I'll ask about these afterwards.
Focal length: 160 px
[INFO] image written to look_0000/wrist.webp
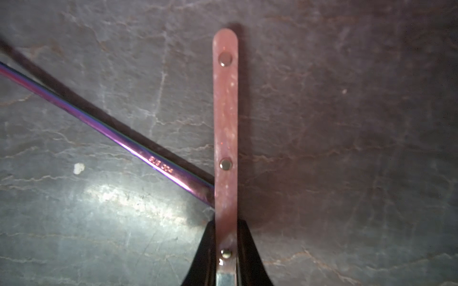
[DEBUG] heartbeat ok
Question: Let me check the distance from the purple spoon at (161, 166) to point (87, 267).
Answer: approximately 8.4 cm

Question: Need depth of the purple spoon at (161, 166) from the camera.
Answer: approximately 8.8 cm

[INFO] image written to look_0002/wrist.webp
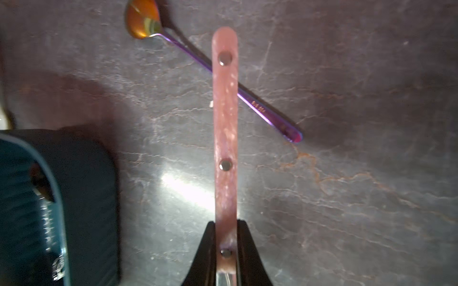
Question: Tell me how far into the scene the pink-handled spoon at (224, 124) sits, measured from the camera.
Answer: approximately 7.4 cm

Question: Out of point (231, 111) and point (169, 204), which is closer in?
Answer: point (231, 111)

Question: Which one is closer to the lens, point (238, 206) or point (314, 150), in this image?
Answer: point (314, 150)

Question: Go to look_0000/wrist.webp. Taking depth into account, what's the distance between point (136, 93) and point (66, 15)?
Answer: approximately 4.6 cm

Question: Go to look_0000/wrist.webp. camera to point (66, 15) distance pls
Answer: approximately 7.7 cm

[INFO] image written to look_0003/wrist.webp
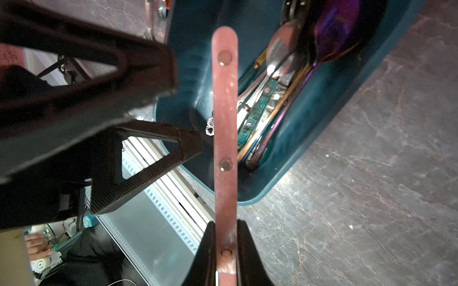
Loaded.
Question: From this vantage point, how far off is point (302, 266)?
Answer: approximately 26.2 cm

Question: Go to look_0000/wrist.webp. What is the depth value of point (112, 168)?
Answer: approximately 9.1 cm

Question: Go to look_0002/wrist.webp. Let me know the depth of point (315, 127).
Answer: approximately 13.7 cm

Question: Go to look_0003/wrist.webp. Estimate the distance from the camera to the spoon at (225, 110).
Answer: approximately 7.4 cm

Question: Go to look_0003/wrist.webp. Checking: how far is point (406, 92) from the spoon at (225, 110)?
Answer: approximately 17.7 cm

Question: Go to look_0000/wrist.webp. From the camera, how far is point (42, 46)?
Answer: approximately 7.9 cm

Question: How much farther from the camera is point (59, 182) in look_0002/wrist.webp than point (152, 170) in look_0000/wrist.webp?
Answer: 4.3 cm

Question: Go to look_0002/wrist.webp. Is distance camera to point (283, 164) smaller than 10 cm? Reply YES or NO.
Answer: NO

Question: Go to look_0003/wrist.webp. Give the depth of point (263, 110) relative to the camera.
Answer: approximately 19.0 cm

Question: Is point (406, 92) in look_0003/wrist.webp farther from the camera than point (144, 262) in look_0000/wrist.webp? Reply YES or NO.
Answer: YES

